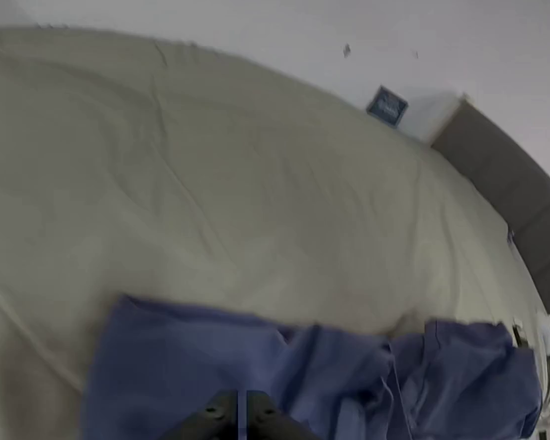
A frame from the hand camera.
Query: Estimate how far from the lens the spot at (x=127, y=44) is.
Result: 61.6 cm
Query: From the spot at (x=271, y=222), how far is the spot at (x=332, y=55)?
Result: 101.9 cm
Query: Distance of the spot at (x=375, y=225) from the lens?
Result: 39.0 cm
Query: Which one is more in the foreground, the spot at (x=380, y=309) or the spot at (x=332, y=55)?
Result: The spot at (x=380, y=309)
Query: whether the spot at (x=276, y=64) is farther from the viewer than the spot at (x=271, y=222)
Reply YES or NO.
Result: YES
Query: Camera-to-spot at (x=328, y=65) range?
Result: 105.1 cm
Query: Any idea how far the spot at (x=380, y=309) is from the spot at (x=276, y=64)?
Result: 102.8 cm
